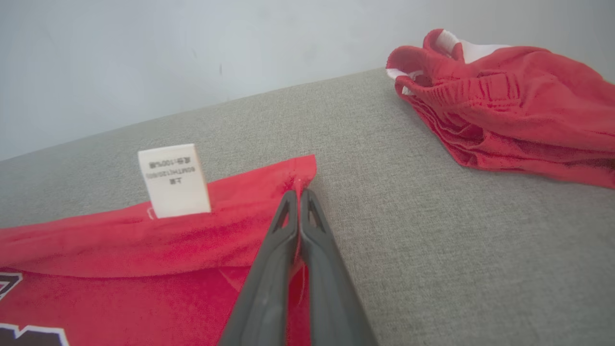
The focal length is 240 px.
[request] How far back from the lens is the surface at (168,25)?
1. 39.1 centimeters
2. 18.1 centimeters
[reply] 1.
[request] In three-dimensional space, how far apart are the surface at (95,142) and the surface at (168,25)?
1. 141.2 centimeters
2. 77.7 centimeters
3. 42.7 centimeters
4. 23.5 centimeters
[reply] 4.
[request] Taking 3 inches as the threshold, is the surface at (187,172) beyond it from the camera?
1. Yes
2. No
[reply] 1.
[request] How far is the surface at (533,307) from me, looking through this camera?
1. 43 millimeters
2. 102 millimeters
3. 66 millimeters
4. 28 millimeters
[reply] 2.
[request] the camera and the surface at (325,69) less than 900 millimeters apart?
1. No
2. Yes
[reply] 2.
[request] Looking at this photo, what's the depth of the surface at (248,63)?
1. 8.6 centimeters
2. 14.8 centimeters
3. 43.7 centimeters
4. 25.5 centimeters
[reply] 3.
